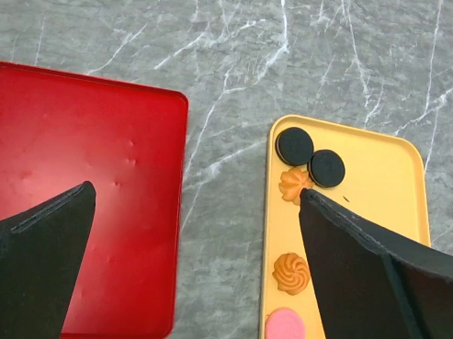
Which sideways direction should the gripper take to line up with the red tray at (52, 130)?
left
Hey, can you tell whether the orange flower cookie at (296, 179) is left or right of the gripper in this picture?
right
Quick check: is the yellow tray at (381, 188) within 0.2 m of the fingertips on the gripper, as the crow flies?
nope
